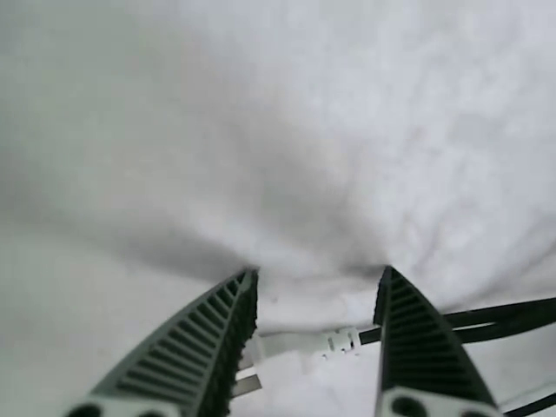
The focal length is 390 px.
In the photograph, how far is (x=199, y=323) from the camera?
3.96 inches

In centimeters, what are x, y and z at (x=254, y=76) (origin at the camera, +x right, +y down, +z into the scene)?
(-0.5, -2.8, 8.2)

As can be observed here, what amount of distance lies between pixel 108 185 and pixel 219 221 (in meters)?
0.03

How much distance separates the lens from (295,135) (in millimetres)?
92

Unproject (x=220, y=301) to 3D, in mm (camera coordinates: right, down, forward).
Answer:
(-16, 25, 109)

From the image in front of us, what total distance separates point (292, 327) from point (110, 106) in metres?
0.10

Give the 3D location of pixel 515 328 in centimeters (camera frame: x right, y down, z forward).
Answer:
(8.8, 4.4, 14.6)

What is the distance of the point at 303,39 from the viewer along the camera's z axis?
0.254 feet

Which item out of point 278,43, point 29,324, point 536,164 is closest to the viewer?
point 278,43

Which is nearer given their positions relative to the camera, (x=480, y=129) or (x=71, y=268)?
(x=480, y=129)

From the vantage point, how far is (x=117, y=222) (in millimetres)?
106

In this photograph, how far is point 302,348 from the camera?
0.14m

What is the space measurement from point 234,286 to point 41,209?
5.6cm

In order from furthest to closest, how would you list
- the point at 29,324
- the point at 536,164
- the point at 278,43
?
the point at 29,324, the point at 536,164, the point at 278,43

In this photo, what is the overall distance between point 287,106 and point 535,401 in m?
0.22

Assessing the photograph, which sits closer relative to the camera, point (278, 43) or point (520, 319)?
point (278, 43)

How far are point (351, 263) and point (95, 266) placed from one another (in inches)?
3.06

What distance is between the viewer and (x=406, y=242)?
0.12m

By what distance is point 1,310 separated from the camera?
0.13m

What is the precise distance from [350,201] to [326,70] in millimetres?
38

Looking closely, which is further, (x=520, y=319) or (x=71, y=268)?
(x=520, y=319)

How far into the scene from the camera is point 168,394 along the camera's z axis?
81 millimetres

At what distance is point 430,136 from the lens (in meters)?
0.09
